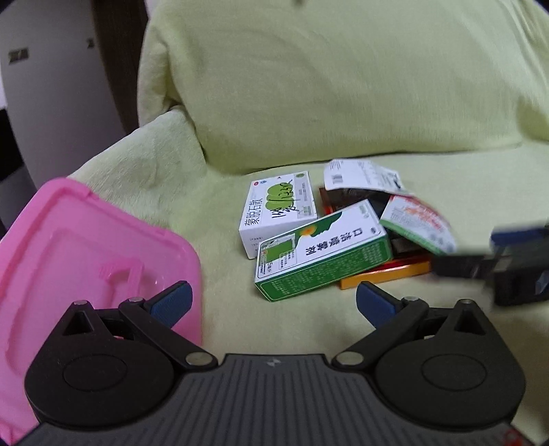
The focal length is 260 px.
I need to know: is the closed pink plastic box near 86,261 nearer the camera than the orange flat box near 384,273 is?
Yes

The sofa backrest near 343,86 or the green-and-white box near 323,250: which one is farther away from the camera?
sofa backrest

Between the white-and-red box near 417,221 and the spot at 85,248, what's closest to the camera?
spot at 85,248

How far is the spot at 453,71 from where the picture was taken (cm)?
32.2

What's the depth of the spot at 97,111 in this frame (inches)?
56.3

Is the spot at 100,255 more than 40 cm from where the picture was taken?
No

